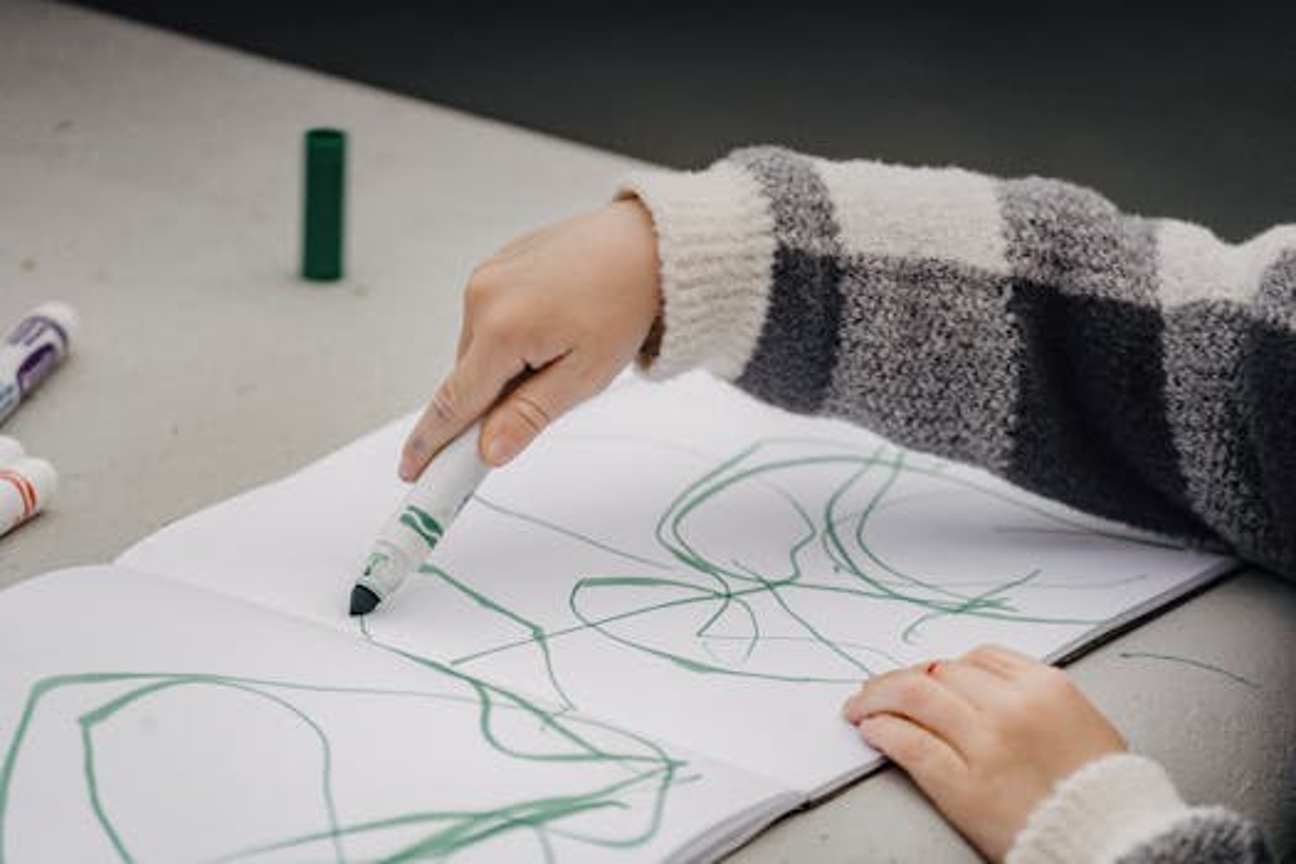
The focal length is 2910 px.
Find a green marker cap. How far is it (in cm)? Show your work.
Pixel: (324, 206)
Edge pixels: (322, 280), (327, 129)
Apparent size = √((327 - 322)² + (280 - 129)²) = 151 px
Physical size ≈ 5.2 cm
Distance from the camera = focal length × physical size / apparent size = 2910 × 5.2 / 151 = 100.2 cm
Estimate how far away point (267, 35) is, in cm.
126.5
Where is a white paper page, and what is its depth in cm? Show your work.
Pixel: (699, 569)
Edge pixels: (137, 546), (1218, 569)
Apparent size = √((1218 - 137)² + (569 - 546)²) = 1081 px
Physical size ≈ 30.4 cm
Distance from the camera = focal length × physical size / apparent size = 2910 × 30.4 / 1081 = 81.8 cm
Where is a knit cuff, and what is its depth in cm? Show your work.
Pixel: (707, 267)
Edge pixels: (704, 171), (714, 373)
Apparent size = √((714 - 704)² + (373 - 171)²) = 202 px
Physical size ≈ 5.8 cm
Distance from the camera = focal length × physical size / apparent size = 2910 × 5.8 / 202 = 83.6 cm
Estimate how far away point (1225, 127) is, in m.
1.048
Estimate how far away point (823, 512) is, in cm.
86.1
